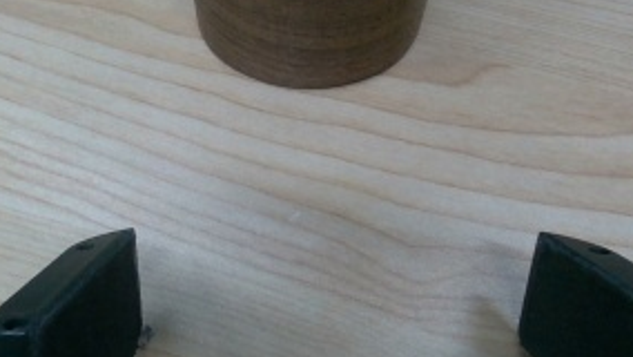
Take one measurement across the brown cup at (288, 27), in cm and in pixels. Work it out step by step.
Real span ≈ 6.0 cm
Endpoints: (201, 27), (417, 27)
Span in the image = 417 - 201 = 216 px
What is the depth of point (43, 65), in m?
0.141
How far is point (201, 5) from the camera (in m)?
0.132
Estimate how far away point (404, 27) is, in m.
0.129
